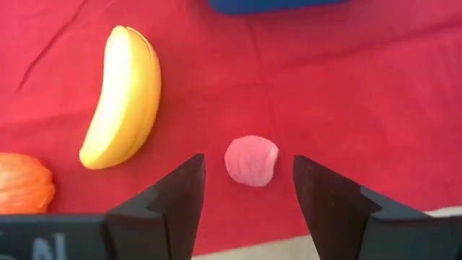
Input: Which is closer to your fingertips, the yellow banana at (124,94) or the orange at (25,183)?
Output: The answer is the yellow banana.
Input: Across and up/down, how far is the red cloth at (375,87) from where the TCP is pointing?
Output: 8.6 centimetres to the right and 2.8 centimetres up, then it's aligned.
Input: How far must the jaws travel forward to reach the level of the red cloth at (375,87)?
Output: Approx. 5.8 centimetres.
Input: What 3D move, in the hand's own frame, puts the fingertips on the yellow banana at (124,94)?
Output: Using the gripper's own axes, the move from the fingertips to the yellow banana at (124,94) is 7.1 centimetres to the left, 2.7 centimetres up and 3.6 centimetres forward.
